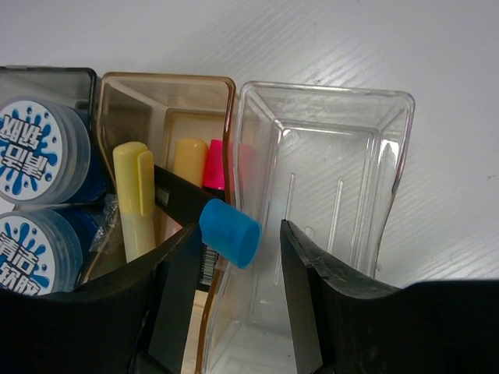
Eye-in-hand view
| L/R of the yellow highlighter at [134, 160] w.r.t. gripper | Left |
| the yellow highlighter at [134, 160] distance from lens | 17.8 cm |
